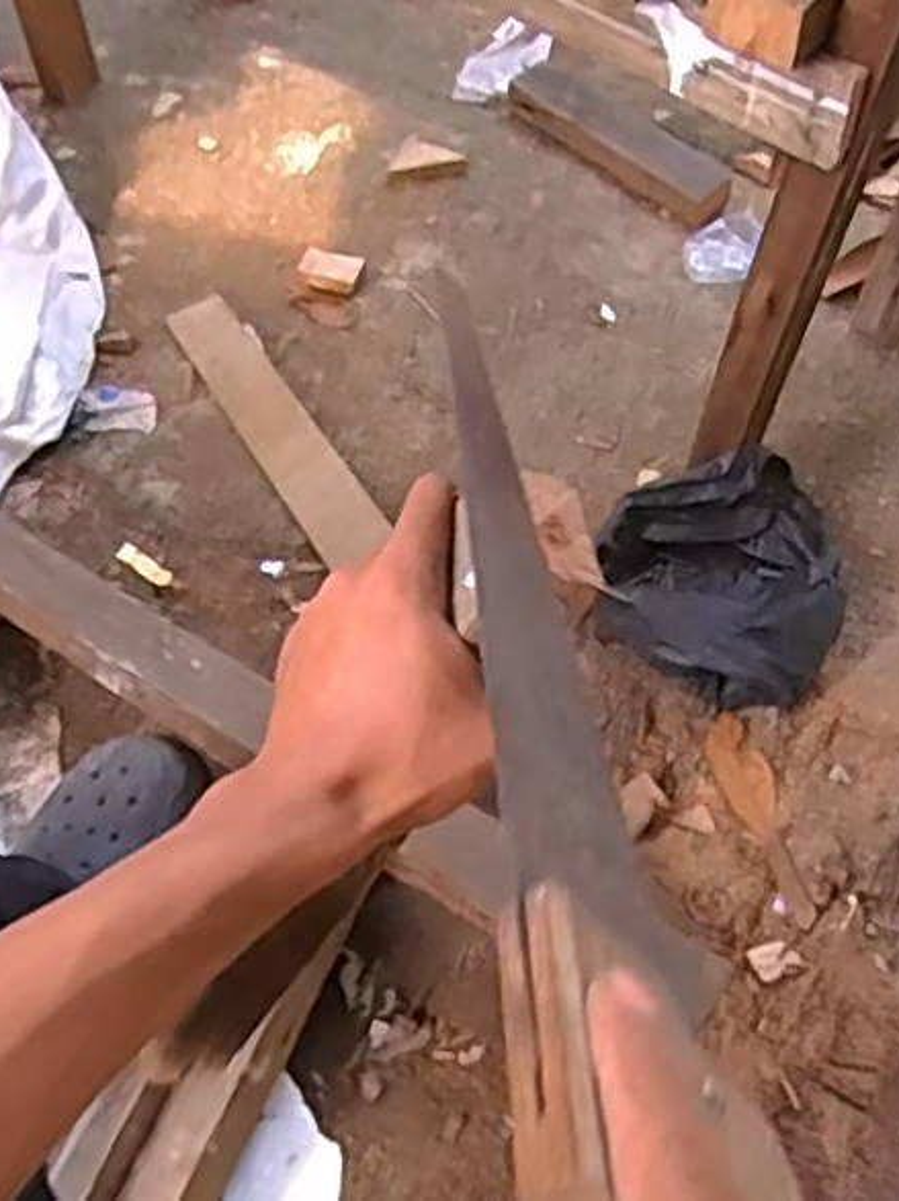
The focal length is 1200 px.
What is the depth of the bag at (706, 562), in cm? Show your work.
Edges: (734, 451), (734, 711)
True size ≈ 20.7 cm
Size in the image = 711 − 451 = 260 px
Depth = focal length × true size ÷ size in the image = 1200 × 20.7 ÷ 260 = 95.5 cm
